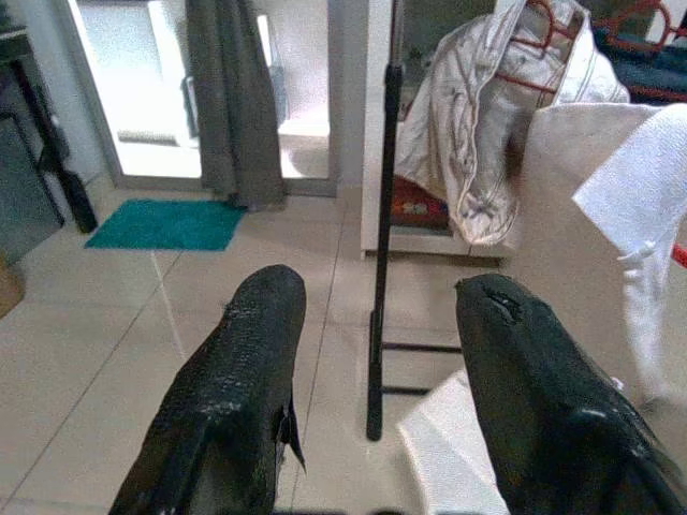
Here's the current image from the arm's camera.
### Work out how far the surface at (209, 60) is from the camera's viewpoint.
125.7 centimeters

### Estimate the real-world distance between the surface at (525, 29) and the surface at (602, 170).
44.3 centimeters

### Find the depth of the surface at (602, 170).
26.0 centimeters

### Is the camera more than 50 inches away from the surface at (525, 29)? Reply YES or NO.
NO

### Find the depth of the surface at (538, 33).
59.3 centimeters

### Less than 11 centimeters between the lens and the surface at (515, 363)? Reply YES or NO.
YES

